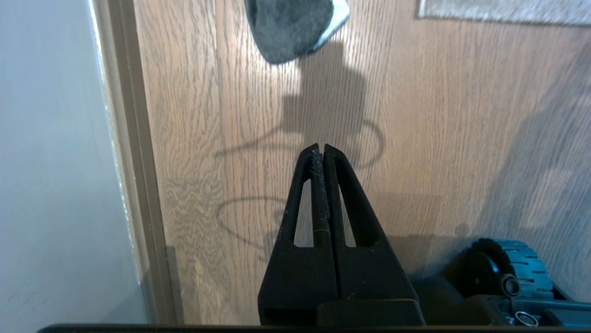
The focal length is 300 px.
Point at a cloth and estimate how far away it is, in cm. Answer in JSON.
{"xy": [289, 27], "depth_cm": 40.5}
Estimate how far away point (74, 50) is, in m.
0.342
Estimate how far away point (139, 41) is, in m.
0.442
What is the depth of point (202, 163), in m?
0.515
